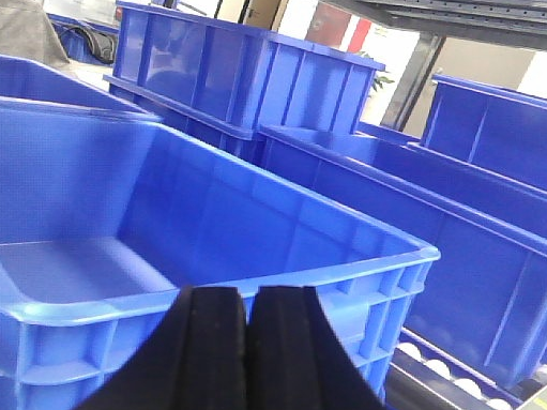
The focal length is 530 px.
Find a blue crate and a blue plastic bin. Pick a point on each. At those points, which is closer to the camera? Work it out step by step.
Blue crate: pixel (507, 299), depth: about 56.7 cm
Blue plastic bin: pixel (245, 75), depth: about 82.2 cm
Depths: 56.7 < 82.2
Closer to the camera: blue crate
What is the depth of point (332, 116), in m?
0.97
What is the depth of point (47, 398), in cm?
20.5
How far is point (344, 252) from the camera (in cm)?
45.2
